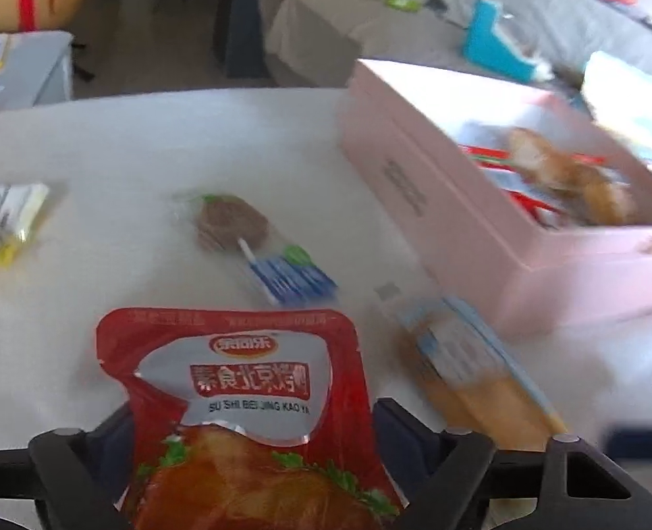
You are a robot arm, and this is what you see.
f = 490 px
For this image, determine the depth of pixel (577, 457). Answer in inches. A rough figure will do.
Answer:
Looks like 3 inches.
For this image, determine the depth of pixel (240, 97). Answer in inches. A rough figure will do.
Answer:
Looks like 15 inches.
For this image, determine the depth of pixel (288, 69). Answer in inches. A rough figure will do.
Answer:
Looks like 60 inches.
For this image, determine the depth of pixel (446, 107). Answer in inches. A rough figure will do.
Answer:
Looks like 14 inches.
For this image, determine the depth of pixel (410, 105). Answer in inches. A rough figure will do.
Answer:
Looks like 10 inches.
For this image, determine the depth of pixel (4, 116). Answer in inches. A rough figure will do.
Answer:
Looks like 12 inches.
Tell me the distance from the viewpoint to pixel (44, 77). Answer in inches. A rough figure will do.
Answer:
Maybe 27 inches.
